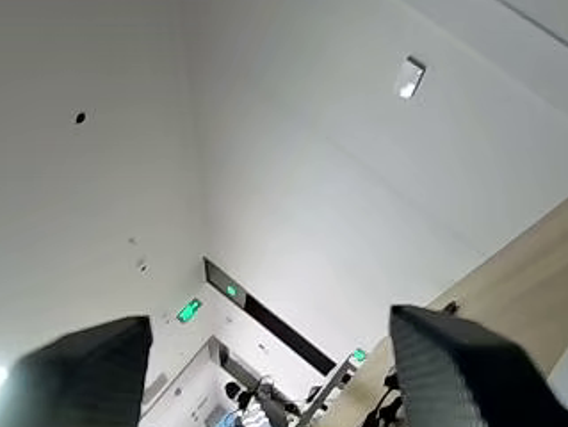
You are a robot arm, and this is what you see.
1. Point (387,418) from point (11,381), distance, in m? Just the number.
0.99
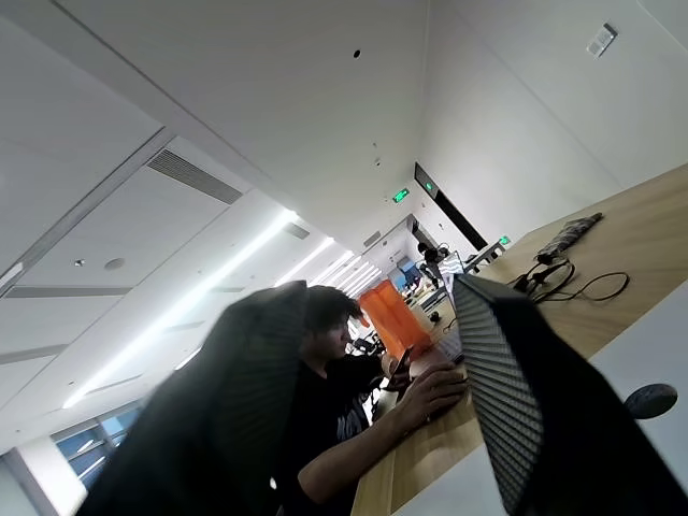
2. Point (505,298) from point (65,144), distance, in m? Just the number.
2.09
